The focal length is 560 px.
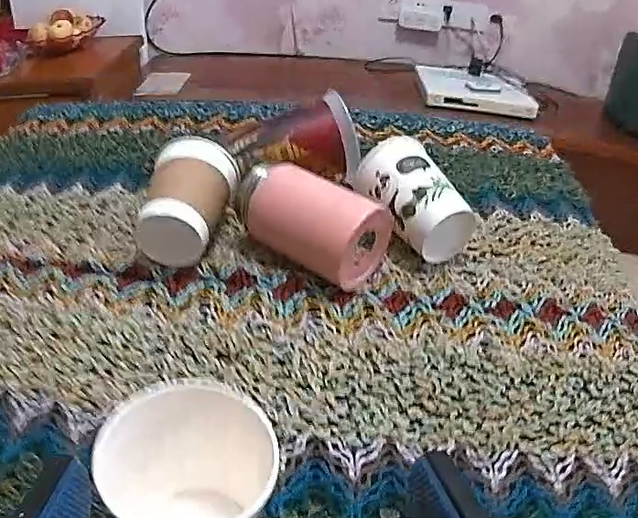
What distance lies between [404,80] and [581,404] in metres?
1.42

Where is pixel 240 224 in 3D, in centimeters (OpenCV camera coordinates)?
(-6.5, -2.9, 46.6)

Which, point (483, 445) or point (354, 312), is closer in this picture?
point (483, 445)

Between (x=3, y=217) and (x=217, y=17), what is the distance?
139.8 cm

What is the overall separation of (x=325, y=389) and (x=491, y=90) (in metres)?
1.36

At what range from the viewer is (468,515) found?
0.09 meters

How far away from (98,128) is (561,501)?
23.29 inches

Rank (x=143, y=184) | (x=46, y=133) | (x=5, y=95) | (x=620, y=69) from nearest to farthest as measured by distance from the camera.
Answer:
(x=143, y=184) → (x=46, y=133) → (x=5, y=95) → (x=620, y=69)

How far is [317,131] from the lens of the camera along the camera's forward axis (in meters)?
0.47

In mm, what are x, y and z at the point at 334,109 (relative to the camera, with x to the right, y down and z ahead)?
(15, -127, 469)

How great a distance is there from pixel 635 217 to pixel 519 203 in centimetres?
127.8

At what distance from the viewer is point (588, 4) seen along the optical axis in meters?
1.52

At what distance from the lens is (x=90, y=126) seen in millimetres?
614

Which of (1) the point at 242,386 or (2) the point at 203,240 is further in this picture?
(2) the point at 203,240

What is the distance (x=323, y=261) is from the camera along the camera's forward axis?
0.38 metres

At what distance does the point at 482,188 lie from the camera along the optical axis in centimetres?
53.6

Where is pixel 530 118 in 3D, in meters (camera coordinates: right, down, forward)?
(0.585, -0.391, 1.450)

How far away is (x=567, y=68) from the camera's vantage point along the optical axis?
166.4 centimetres

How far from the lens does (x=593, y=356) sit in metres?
0.37

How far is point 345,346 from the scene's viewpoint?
36.7 cm

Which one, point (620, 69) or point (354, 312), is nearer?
point (354, 312)

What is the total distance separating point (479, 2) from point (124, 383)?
1641mm

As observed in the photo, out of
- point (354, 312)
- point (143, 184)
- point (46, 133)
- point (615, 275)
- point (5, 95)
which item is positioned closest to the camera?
point (354, 312)
